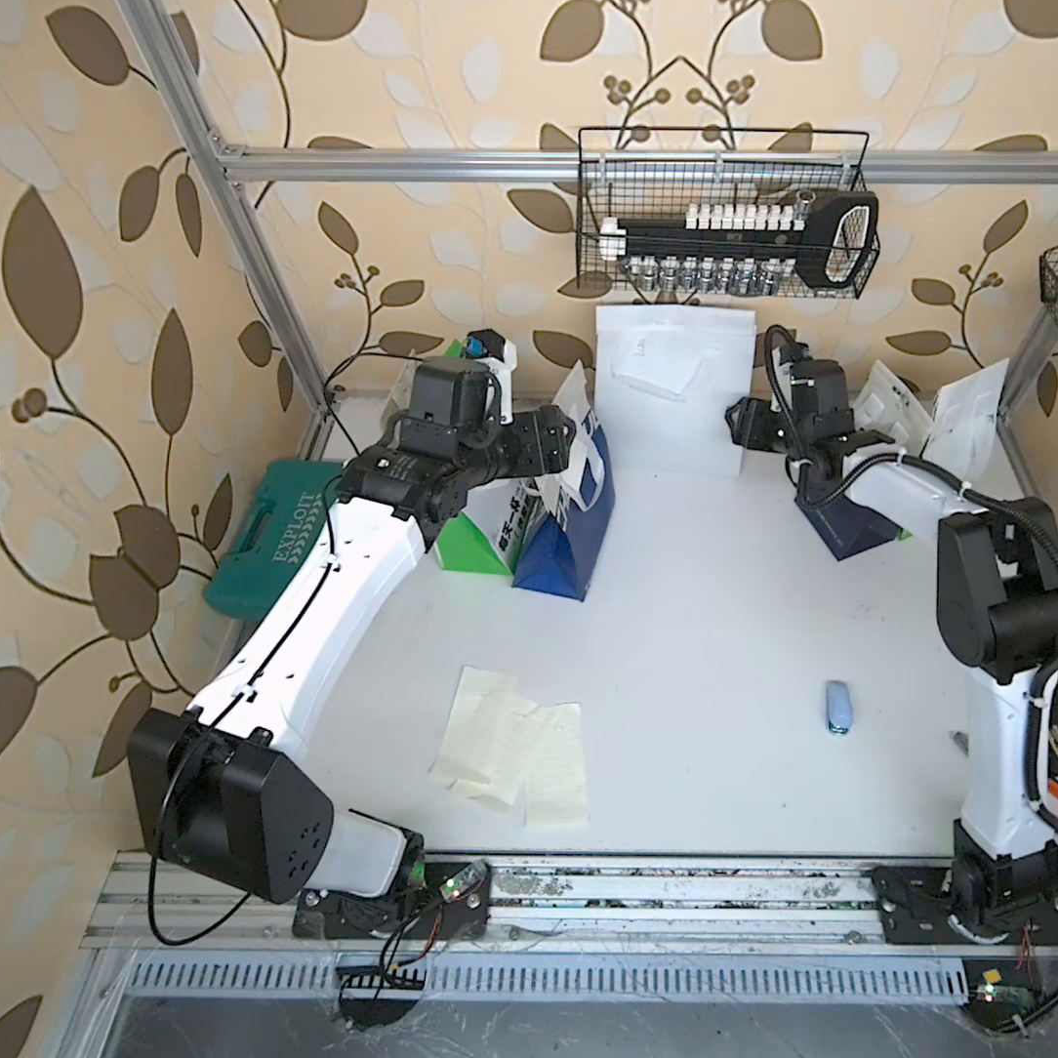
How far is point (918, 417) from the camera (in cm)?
84.7
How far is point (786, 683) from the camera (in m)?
0.906
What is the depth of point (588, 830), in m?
0.804
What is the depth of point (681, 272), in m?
0.896
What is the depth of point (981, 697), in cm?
61.1
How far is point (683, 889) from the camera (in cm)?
76.6
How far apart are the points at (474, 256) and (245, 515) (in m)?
0.504
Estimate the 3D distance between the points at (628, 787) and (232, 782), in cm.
52.8
